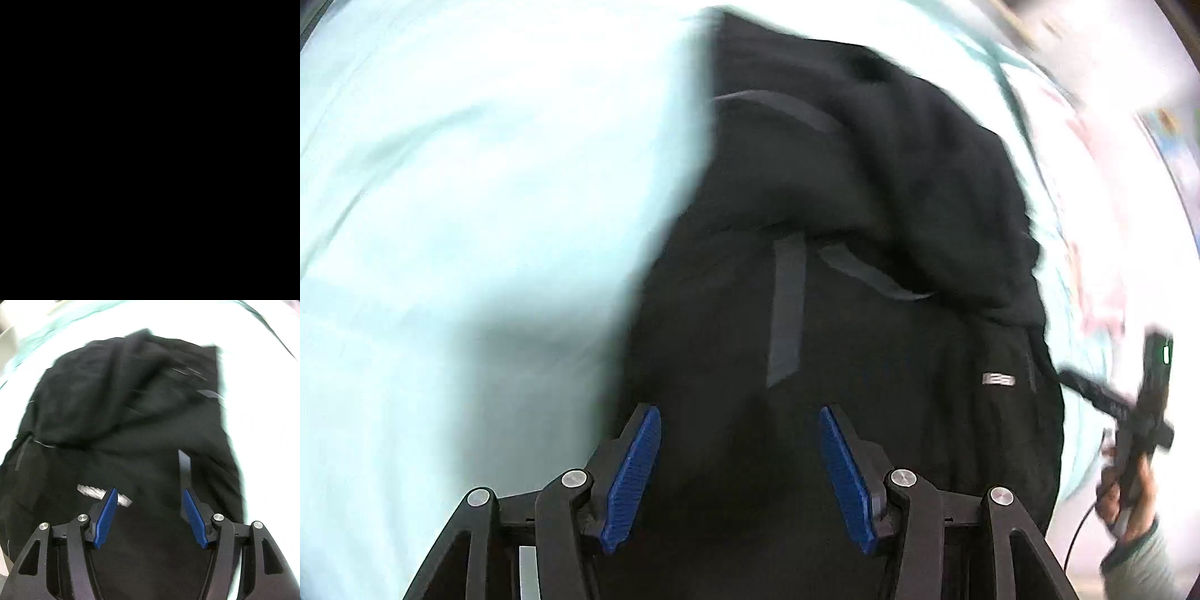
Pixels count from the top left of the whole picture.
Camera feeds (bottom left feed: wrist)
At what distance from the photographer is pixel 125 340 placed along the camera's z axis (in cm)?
20.6

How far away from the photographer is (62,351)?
398mm

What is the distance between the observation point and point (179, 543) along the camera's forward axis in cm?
14.3

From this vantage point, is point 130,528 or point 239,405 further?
point 239,405

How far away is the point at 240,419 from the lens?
0.624 feet

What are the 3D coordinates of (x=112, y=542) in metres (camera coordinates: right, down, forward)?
(-0.050, 0.120, 0.153)

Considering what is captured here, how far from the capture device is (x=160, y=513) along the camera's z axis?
0.523ft

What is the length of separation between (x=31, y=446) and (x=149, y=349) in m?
0.32

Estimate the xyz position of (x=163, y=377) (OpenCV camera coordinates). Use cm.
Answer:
(2.2, -11.9, 21.1)

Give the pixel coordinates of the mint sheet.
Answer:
[277,438]

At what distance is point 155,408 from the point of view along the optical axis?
7.88 inches

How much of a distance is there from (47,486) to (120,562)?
0.573 feet

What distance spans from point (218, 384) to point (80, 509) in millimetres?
290

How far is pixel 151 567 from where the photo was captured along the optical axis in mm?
135

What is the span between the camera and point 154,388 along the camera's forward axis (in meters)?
0.21

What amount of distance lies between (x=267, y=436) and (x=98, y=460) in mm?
268
